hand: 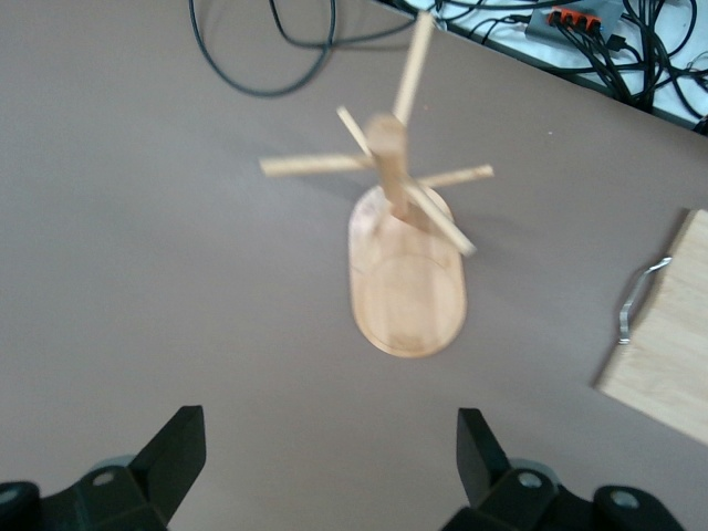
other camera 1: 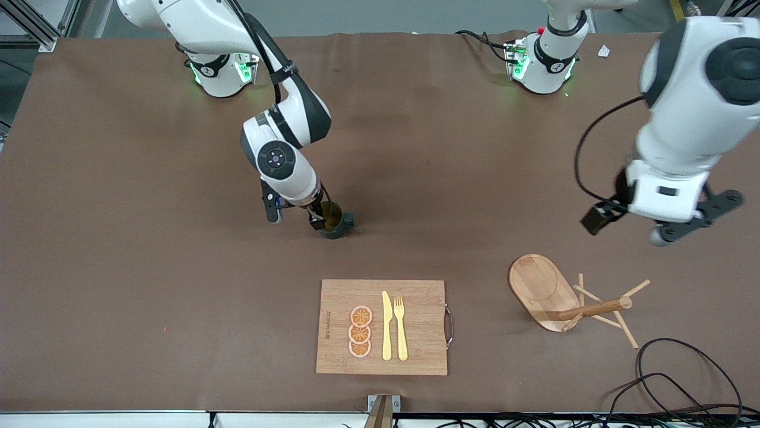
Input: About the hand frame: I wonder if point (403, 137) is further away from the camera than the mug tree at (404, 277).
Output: nope
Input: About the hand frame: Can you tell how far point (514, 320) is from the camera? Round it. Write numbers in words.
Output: fifty-three centimetres
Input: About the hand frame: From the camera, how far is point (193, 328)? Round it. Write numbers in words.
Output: fifty-seven centimetres
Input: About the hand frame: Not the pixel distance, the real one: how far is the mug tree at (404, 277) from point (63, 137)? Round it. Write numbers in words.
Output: fifty-two centimetres
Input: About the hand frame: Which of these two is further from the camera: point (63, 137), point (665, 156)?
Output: point (63, 137)
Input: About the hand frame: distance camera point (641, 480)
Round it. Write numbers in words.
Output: fifty-one centimetres
